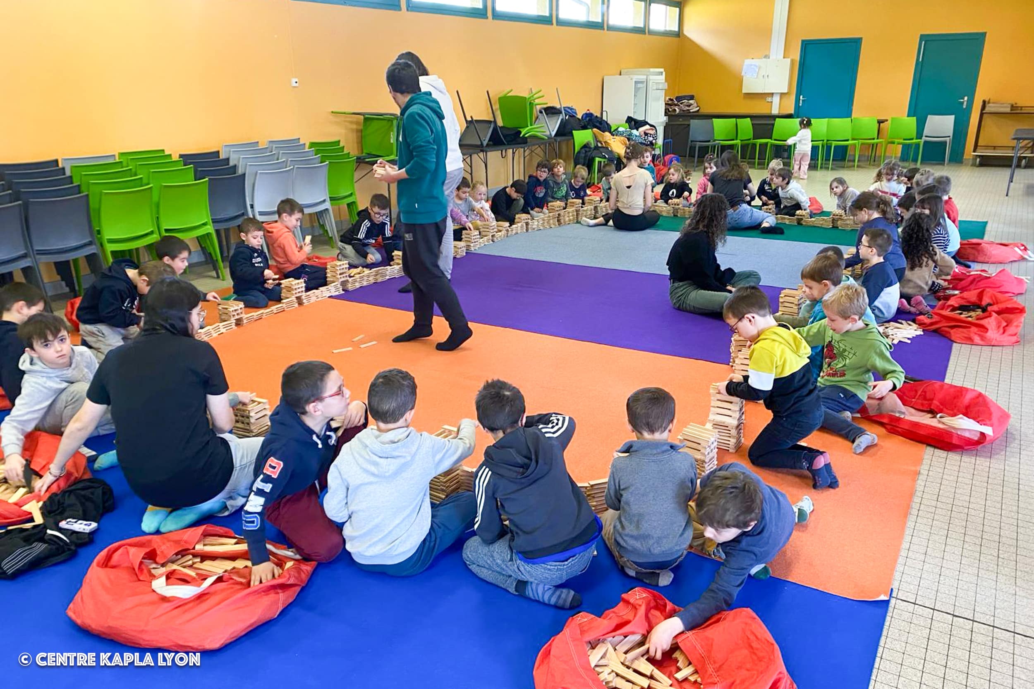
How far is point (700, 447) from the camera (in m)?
3.135
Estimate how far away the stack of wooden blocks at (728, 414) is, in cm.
351.0
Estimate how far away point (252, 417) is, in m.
3.592
